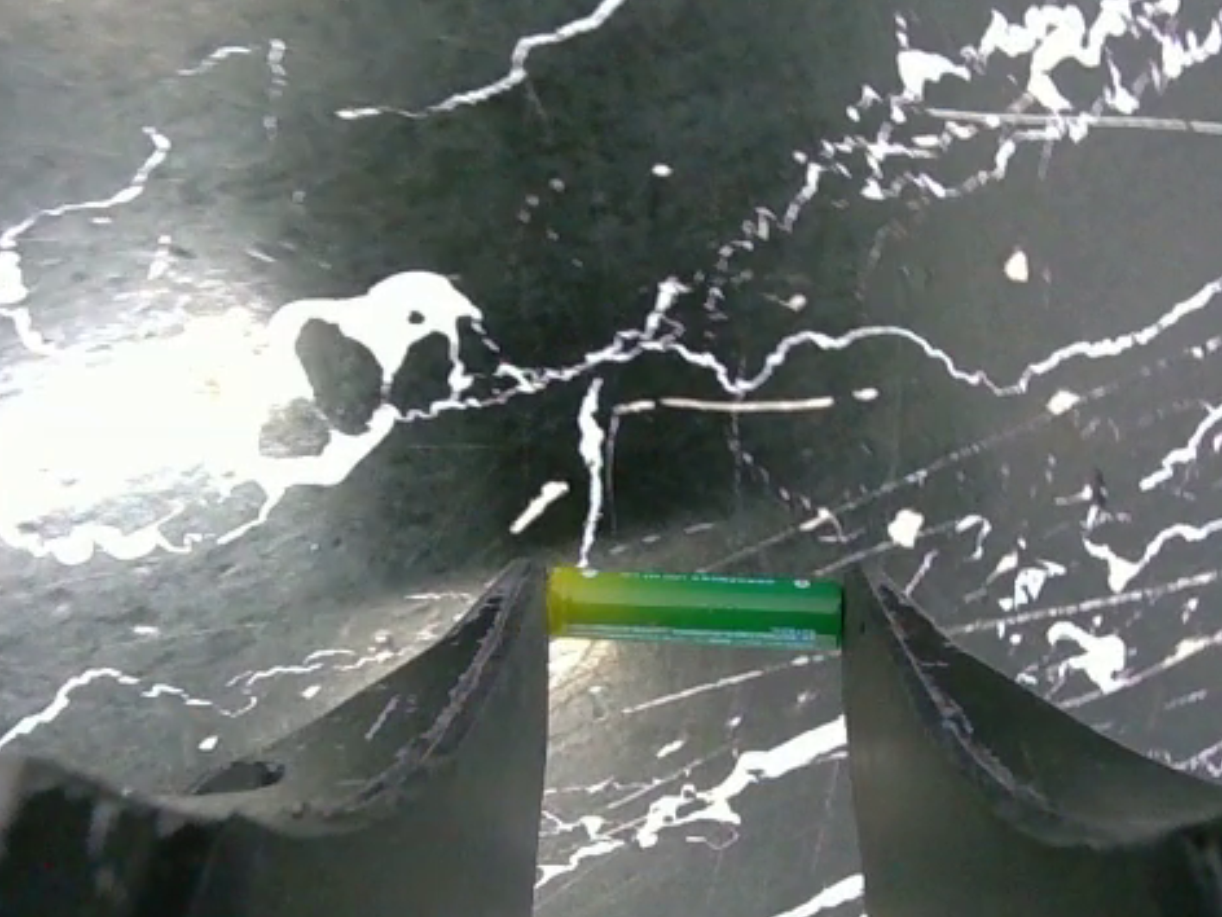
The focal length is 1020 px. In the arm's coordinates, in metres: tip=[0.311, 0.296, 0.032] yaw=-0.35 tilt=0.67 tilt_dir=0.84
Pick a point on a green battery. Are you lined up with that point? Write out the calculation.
Green battery: at (796, 615)
Going straight down, the gripper lands at: (704, 591)
Offset right in the image ≈ 0.011 m
Offset up in the image ≈ -0.001 m
Image right, in the arm's axes = (cos(yaw), sin(yaw)) = (cos(-0.35), sin(-0.35)) = (0.939, -0.343)
Image up, in the arm's axes = (-sin(yaw), cos(yaw)) = (0.343, 0.939)
Move = offset right × image right + offset up × image up = 0.011 × (0.939, -0.343) + (-0.001) × (0.343, 0.939) = (0.010, -0.005) m
Target = tip + move = (0.311, 0.296) + (0.010, -0.005) = (0.321, 0.291) m
Distance to move = √(0.010² + (-0.005)²) = 0.011 m
Lined up (within 0.02 m)? 0.011 < 0.02, so yes
